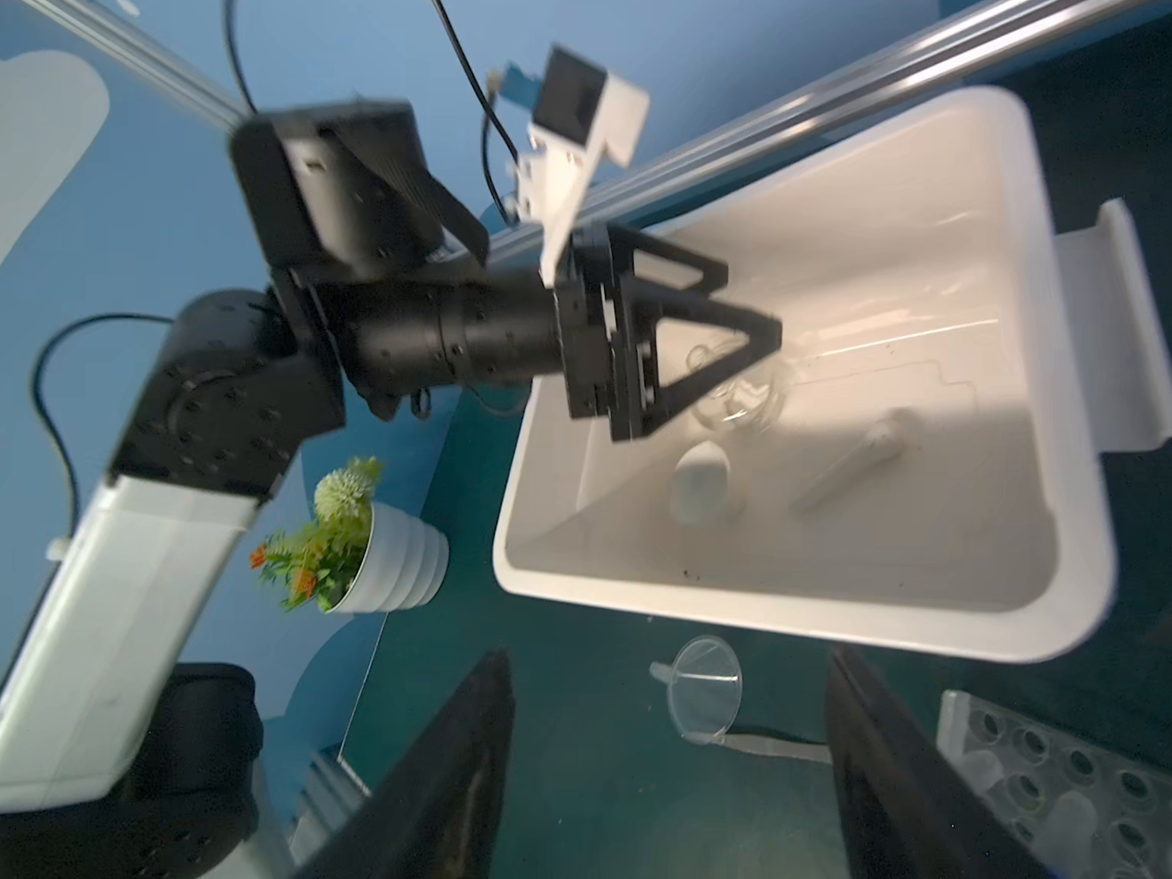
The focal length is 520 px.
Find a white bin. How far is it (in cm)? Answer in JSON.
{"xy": [958, 318], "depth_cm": 37.8}
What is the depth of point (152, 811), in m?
0.271
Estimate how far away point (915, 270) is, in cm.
35.3
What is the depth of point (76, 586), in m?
0.218
